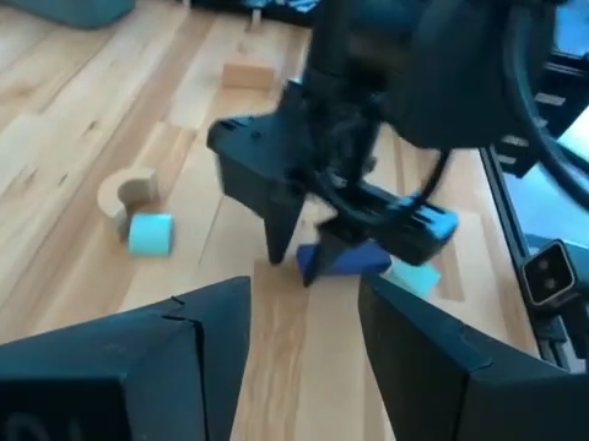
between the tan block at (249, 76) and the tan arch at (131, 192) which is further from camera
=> The tan block
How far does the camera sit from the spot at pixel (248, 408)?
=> 0.251 m
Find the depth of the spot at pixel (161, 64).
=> 0.479 m
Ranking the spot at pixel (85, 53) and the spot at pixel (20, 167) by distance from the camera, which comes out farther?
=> The spot at pixel (85, 53)
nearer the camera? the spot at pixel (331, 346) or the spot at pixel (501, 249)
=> The spot at pixel (331, 346)
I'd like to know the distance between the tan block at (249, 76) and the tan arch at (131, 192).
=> 0.228 m
